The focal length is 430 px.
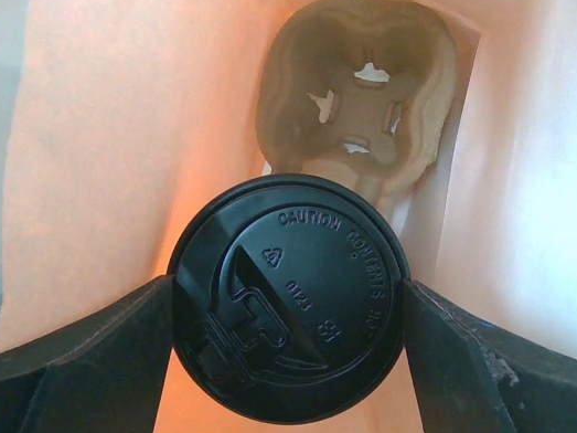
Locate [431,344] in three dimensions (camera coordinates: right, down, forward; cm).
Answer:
(3.8, 3.4, 11.3)

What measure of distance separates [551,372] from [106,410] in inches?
3.41

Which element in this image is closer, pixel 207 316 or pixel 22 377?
pixel 22 377

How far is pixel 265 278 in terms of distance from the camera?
0.143 metres

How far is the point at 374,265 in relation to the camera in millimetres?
143

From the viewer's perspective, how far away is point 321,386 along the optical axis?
0.458ft

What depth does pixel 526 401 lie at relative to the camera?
0.219 ft

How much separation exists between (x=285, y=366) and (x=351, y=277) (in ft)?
0.119

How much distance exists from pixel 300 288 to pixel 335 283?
0.47 inches

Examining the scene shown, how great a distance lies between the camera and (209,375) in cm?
13.8

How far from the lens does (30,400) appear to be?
0.065 m

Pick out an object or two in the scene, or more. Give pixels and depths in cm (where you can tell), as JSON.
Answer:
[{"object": "orange paper bag", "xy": [94, 133]}, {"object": "moulded pulp cup carrier", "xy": [352, 90]}, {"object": "takeout coffee", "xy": [286, 299], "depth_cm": 14.2}]

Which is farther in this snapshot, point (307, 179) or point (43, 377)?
point (307, 179)

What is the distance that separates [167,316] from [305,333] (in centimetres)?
4.5

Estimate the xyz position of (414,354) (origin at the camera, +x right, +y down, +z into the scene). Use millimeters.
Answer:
(38, 42, 129)

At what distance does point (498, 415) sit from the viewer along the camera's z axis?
76 mm

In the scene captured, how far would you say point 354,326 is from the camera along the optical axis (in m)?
0.142
